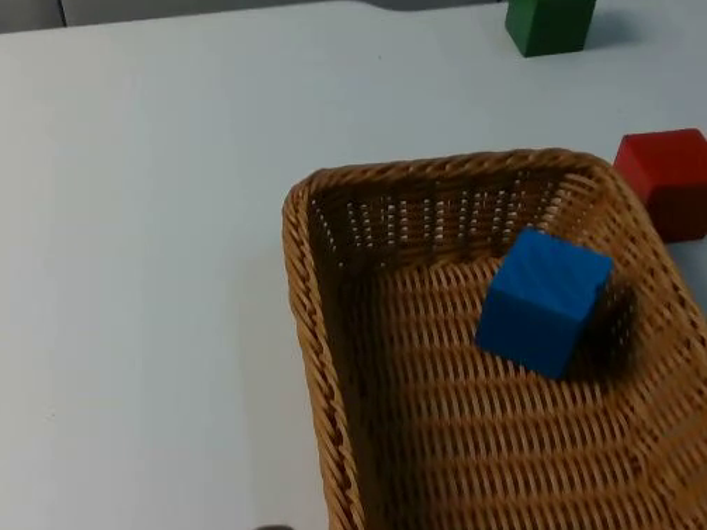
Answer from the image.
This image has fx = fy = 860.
Of left or right, which half of the picture contains the part of the basket at (517,513)?
right

If the image is covered over from the top downward, is the green cube at (548,18) hidden before the blue cube at (548,281)?
yes

Would tapping the blue cube at (548,281) from the right move it closer to the middle of the image?
yes

In a y-up frame laid over the photo, is the y component of the offset vector from the green cube at (548,18) toward the blue cube at (548,281) negative or positive?
negative

